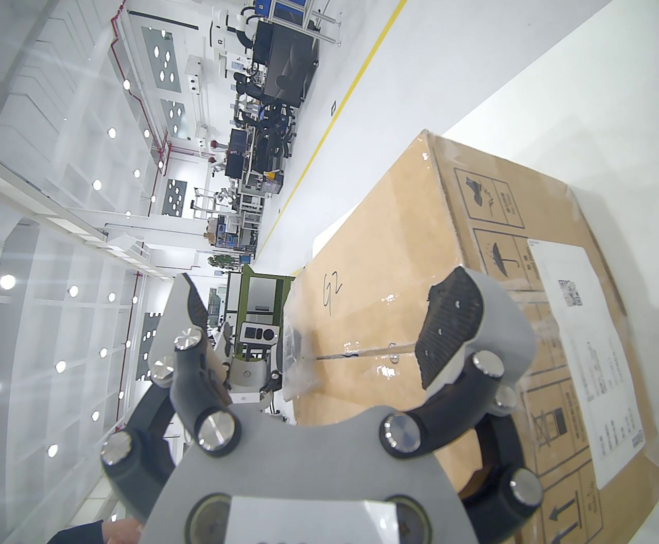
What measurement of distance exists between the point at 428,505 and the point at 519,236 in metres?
0.143

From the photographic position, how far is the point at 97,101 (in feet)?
13.344

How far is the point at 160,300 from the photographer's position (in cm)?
624.3

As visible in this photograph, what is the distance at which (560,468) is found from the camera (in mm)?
94

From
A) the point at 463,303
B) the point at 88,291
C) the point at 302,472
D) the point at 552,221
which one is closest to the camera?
the point at 302,472

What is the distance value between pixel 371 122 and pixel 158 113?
6.099 meters

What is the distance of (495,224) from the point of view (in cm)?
13.0

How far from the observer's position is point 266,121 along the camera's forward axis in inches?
139.51

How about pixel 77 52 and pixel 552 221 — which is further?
pixel 77 52

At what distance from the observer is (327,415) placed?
0.723ft

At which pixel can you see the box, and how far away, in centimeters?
(391, 248), 15.1 centimeters

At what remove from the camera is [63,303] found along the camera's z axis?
13.722ft

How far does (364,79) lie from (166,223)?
5.134 m

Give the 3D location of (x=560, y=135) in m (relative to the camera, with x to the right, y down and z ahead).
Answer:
(0.209, -0.113, 0.194)

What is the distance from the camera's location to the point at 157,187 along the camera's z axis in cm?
563.3

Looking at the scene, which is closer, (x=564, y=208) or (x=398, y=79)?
(x=564, y=208)

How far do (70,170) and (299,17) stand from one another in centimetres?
452.9

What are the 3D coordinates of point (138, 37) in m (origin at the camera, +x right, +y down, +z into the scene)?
(-3.653, -4.524, 4.385)
